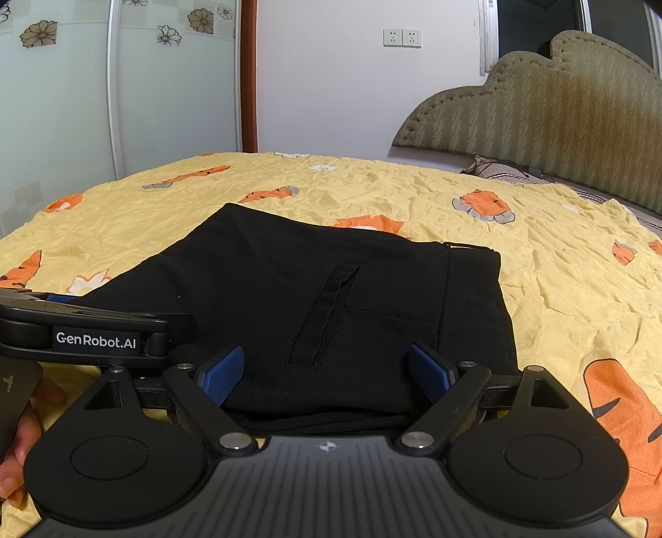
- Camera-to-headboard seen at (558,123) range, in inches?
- 36.4 inches
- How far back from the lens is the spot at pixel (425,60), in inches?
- 41.5 inches
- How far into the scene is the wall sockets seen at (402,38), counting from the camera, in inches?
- 40.6 inches
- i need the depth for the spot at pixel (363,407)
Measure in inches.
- 4.5 inches
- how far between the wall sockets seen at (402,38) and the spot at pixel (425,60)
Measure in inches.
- 5.6 inches
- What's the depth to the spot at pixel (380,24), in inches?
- 40.2 inches
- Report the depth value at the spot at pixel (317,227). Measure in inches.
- 10.2 inches
